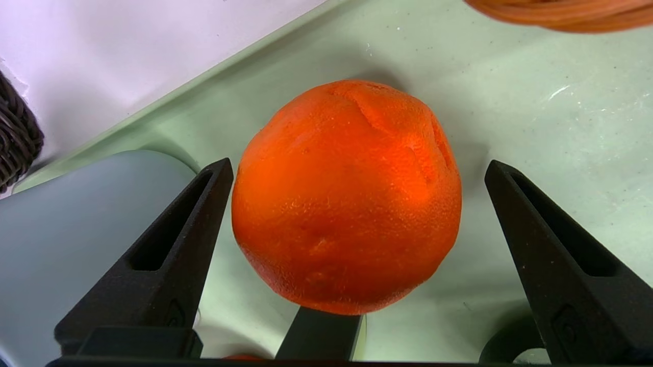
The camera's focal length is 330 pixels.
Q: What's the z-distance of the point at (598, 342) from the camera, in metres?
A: ~0.069 metres.
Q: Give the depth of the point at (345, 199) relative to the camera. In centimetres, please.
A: ~8.4 centimetres.
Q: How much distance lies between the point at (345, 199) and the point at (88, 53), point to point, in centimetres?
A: ~18.4 centimetres.
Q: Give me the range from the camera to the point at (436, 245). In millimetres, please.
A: ~90 millimetres.
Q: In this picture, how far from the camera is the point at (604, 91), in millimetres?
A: ~119 millimetres.
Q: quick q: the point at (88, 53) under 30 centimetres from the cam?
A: Yes.
